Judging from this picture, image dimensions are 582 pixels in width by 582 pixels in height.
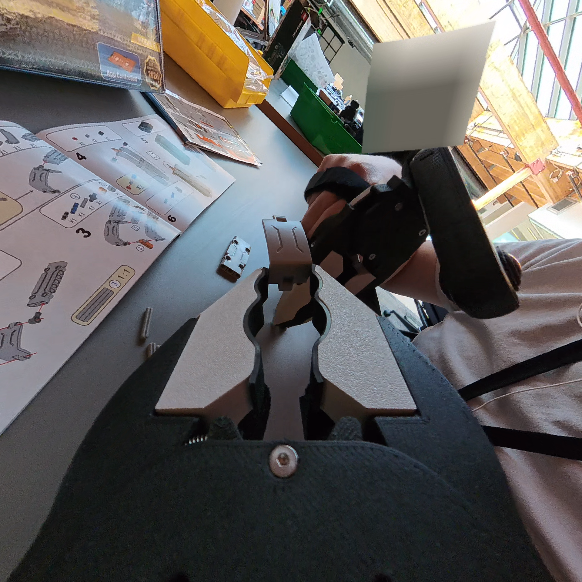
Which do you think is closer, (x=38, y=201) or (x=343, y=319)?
(x=343, y=319)

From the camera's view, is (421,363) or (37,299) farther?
(37,299)

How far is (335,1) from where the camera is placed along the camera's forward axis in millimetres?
4622

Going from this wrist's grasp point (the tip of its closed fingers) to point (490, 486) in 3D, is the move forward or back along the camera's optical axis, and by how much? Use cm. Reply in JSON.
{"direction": "back", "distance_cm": 10.3}

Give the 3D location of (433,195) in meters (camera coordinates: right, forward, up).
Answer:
(0.085, 0.146, 0.057)

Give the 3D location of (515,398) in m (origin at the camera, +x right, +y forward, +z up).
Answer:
(0.211, 0.229, -0.101)

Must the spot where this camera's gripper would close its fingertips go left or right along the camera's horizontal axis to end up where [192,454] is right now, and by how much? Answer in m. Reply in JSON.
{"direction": "left", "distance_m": 0.020}

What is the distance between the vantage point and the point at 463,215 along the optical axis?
131 mm

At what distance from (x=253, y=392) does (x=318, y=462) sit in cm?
2.9

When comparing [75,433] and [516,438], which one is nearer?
[75,433]

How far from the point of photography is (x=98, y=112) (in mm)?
255

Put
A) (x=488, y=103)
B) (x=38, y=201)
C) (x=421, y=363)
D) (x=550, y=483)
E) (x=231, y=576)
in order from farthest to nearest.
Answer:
(x=488, y=103)
(x=550, y=483)
(x=38, y=201)
(x=421, y=363)
(x=231, y=576)

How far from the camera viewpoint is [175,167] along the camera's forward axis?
0.29m

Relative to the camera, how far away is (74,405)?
12.2 cm

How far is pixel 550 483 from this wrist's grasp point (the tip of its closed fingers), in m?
0.26

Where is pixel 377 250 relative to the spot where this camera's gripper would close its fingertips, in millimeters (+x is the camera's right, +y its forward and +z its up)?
(69, 39, 17)

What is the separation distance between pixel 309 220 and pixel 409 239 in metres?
0.08

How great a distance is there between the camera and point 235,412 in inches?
2.80

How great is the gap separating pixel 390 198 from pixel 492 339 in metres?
0.23

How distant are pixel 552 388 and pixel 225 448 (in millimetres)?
300

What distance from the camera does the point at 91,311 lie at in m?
0.15

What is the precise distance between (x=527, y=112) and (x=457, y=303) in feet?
23.38

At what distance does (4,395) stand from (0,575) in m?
0.06

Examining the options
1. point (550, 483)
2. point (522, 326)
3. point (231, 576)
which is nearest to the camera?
point (231, 576)

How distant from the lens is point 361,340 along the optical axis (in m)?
0.08

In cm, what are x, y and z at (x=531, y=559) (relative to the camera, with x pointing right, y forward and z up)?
(4.1, 4.1, -4.5)

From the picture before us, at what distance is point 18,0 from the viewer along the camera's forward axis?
0.558ft
